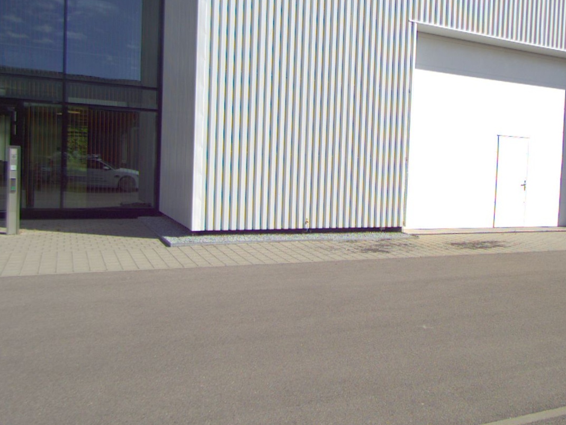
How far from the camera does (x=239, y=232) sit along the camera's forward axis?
385 inches

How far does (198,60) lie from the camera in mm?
9193

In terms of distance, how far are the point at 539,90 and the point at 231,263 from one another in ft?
33.5

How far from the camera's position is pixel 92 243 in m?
8.65

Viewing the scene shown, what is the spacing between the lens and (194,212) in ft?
31.1

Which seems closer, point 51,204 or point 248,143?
point 248,143

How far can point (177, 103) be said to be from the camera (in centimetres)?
1066

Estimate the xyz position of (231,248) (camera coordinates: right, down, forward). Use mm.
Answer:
(-826, 559, 8578)

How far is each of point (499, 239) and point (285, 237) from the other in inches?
179

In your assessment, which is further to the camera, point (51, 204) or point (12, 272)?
point (51, 204)

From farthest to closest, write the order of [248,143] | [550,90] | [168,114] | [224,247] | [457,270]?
[550,90] → [168,114] → [248,143] → [224,247] → [457,270]

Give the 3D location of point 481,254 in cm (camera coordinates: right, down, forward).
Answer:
(342, 70, 884)

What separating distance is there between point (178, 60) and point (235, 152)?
244cm

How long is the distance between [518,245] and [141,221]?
7.78 meters

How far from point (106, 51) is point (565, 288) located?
1060 centimetres

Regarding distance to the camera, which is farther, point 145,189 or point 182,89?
point 145,189

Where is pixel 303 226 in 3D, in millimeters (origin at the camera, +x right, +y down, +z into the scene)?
(407, 258, 10438)

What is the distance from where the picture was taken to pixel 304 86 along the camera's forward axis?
32.9 ft

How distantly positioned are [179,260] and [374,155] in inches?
196

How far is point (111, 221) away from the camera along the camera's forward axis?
1139cm

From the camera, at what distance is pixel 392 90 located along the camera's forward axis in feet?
35.4

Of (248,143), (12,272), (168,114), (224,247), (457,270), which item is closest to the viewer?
(12,272)

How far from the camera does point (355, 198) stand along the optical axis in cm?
1071
